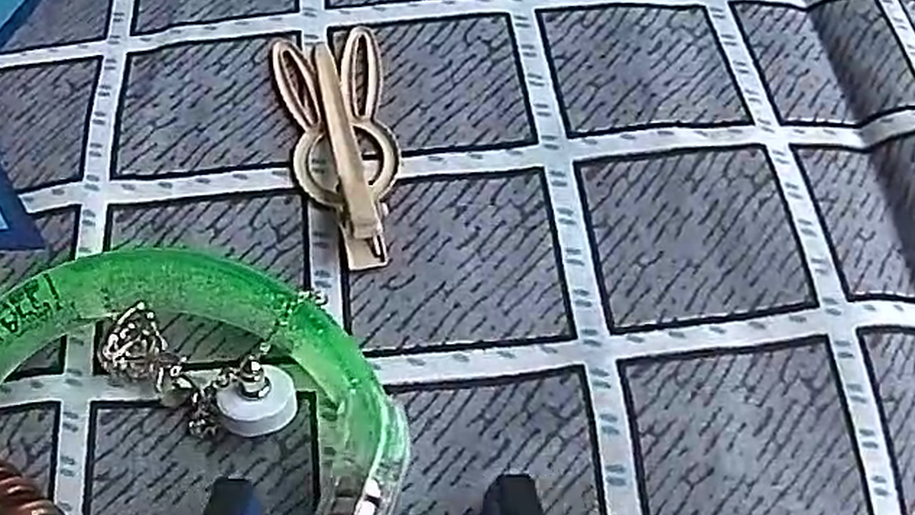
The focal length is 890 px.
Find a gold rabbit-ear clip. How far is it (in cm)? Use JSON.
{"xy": [338, 135], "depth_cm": 16.1}
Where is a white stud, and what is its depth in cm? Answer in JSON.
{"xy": [260, 405], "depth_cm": 13.3}
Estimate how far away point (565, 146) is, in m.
0.160
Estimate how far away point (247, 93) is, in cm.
17.3
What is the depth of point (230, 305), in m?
0.139
